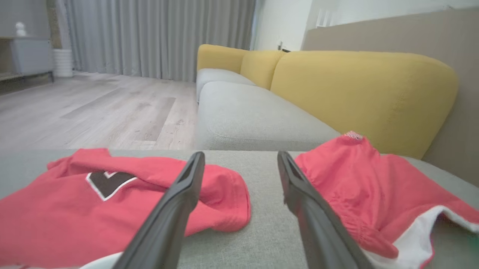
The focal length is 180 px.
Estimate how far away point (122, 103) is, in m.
1.719
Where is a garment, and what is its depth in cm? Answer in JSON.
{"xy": [388, 203], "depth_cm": 24.0}
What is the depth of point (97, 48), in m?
2.816
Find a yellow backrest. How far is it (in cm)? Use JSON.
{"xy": [380, 94], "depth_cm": 66.1}
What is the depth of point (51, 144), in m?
0.953
